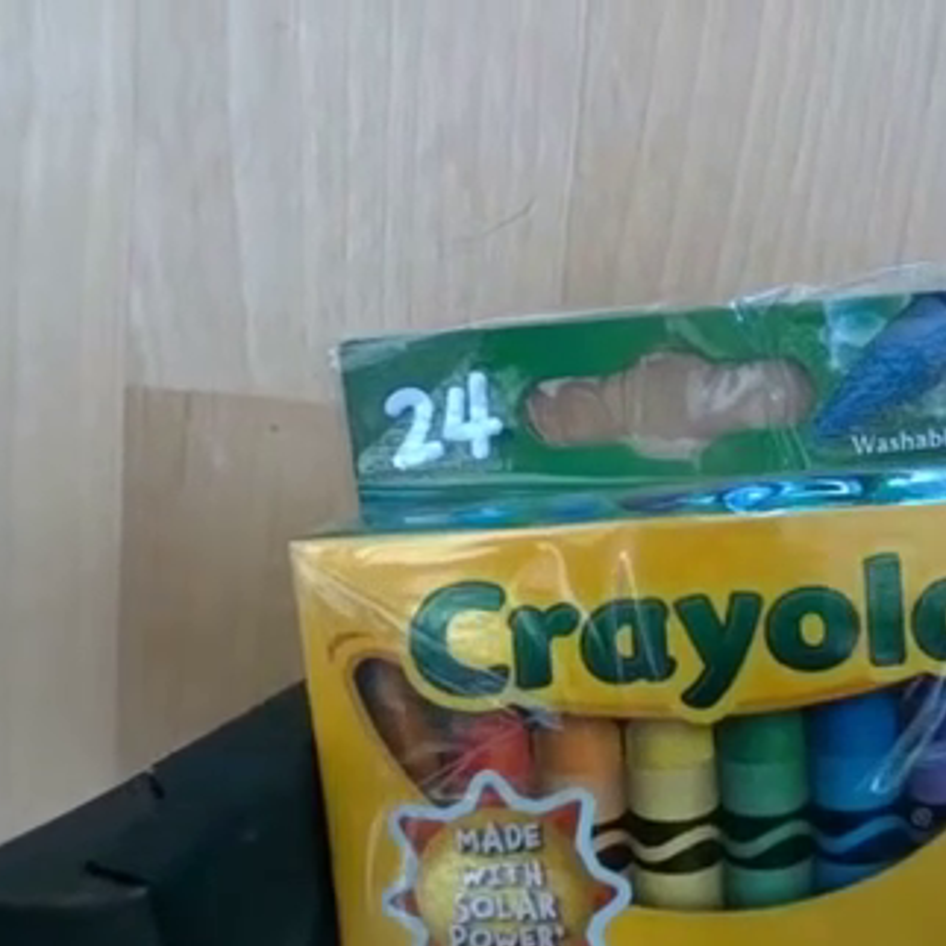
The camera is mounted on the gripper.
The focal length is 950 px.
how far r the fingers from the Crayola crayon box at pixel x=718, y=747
3.1 cm
